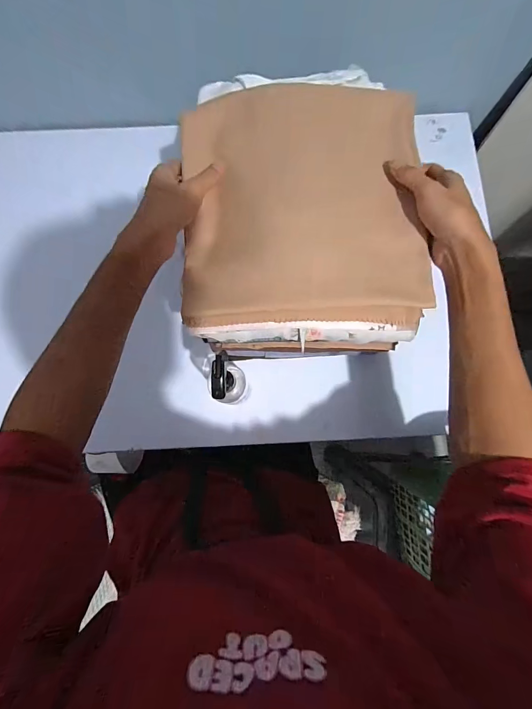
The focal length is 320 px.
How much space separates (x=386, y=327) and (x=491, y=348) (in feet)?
0.319

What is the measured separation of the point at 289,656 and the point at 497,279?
1.166 ft

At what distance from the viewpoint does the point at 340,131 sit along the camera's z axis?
0.381 metres

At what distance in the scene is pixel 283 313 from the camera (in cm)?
33.1

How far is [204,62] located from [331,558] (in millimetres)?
792

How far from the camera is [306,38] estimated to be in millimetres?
570

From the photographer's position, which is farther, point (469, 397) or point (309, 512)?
point (309, 512)

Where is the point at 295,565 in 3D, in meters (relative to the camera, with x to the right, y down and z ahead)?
(0.032, 0.223, 0.339)

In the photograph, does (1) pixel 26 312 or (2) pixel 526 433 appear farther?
(1) pixel 26 312

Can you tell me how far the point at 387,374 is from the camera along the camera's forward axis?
52.6 centimetres

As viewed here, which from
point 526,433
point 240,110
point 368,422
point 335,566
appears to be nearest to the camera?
point 526,433

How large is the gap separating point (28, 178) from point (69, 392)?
1.645 feet

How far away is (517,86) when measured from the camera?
55.3 centimetres

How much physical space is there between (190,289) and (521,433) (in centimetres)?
34.6

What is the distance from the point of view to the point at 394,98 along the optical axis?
367 millimetres

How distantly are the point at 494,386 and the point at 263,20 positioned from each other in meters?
0.689

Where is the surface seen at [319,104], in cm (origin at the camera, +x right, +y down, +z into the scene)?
(6.4, -29.7, 38.1)

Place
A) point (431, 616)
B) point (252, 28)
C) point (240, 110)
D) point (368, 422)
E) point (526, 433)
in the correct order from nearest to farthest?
1. point (431, 616)
2. point (526, 433)
3. point (240, 110)
4. point (368, 422)
5. point (252, 28)

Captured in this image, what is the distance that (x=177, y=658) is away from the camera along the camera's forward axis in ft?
0.724

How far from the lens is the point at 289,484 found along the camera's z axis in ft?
1.717

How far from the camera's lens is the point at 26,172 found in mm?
559

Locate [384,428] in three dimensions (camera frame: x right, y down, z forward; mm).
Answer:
(178, 111, 480)

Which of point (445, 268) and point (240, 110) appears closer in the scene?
point (445, 268)
